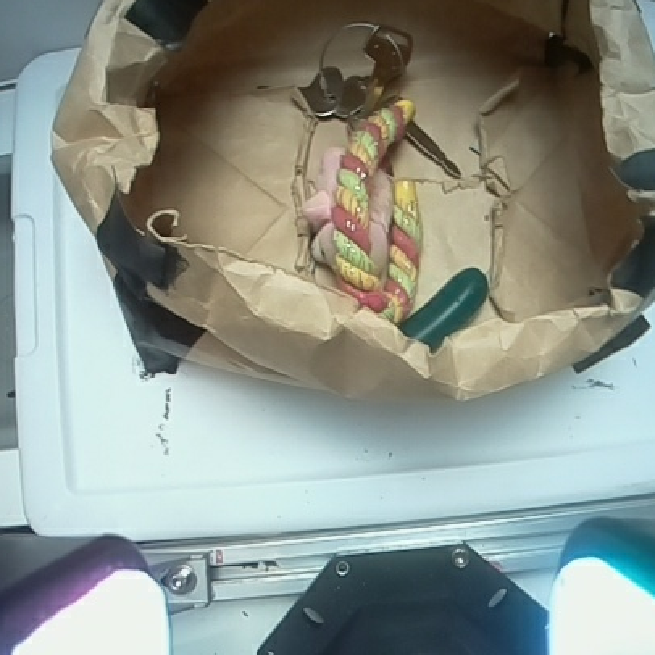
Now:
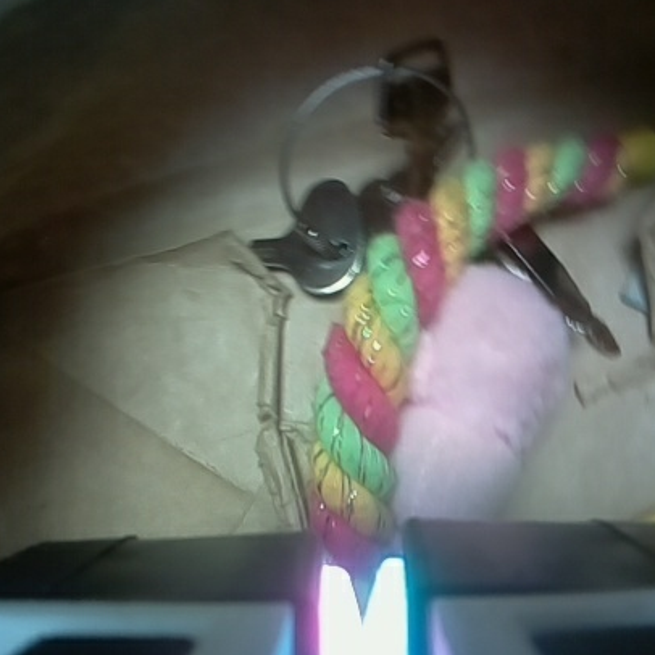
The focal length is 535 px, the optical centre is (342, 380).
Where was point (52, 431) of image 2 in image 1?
[189, 168]
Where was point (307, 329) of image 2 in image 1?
[322, 137]
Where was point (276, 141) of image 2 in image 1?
[321, 49]
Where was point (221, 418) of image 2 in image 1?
[276, 172]
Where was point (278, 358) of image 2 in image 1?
[307, 149]
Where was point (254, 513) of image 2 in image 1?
[286, 214]
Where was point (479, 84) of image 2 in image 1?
[420, 40]
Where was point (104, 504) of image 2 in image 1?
[212, 204]
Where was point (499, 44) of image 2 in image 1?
[431, 23]
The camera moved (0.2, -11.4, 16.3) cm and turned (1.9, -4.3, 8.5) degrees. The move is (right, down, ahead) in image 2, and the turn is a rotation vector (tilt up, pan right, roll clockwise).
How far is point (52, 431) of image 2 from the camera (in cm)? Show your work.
Same point in image 1: (189, 168)
Lens distortion: small
With the camera's turn undone = (189, 168) rotated by (-1.9, 4.3, -8.5) degrees = (206, 213)
Shift in y = 213 - 431 = -218 px
Pixels from centre = 213 - 380 = -167 px
Depth = (focal length · move down - pixels from centre · move ahead) / shift = (535 · (-11.4) - (-167) · 16.3) / (-218) = (-6099 - (-2722.1)) / (-218) = -3376.9 / (-218) = 15.5 cm
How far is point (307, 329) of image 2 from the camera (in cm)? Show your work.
Same point in image 1: (322, 137)
Lens distortion: small
With the camera's turn undone = (322, 137) rotated by (-1.9, 4.3, -8.5) degrees = (328, 161)
Shift in y = 161 - 329 = -168 px
Pixels from centre = 161 - 380 = -219 px
Depth = (focal length · move down - pixels from centre · move ahead) / shift = (535 · (-11.4) - (-219) · 16.3) / (-168) = (-6099 - (-3569.7)) / (-168) = -2529.3 / (-168) = 15.1 cm
